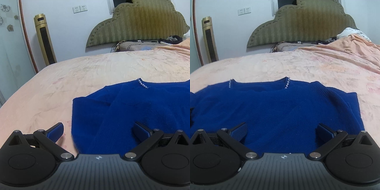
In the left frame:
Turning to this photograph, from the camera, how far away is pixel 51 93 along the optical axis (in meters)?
0.292

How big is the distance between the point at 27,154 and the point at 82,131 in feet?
0.344

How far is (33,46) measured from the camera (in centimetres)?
112.9

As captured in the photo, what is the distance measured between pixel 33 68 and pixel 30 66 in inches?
2.37

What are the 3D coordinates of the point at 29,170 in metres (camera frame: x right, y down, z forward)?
(-0.037, 0.041, 0.042)

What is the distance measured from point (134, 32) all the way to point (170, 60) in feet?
3.435

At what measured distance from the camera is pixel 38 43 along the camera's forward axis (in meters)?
1.126

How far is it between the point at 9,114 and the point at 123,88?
31.8cm

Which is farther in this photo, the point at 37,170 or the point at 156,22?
the point at 156,22

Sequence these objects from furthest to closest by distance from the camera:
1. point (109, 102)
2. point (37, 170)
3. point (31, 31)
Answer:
point (31, 31), point (109, 102), point (37, 170)

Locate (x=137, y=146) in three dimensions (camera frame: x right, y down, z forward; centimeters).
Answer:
(3.0, 3.7, 6.8)

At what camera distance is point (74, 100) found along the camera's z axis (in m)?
0.218

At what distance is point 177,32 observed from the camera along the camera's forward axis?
115.2 centimetres

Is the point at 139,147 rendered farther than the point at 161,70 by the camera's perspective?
No

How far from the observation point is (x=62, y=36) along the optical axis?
3.744ft

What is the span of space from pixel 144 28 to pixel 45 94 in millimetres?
1449

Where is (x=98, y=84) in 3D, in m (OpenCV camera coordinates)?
(0.010, -0.028, 0.289)

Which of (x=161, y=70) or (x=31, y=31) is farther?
(x=31, y=31)

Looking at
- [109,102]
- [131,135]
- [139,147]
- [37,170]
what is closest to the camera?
[37,170]

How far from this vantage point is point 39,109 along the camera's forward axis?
236 millimetres

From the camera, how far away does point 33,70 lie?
120.8cm

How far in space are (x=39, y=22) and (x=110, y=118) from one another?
1.154 metres

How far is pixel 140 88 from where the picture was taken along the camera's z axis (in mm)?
231
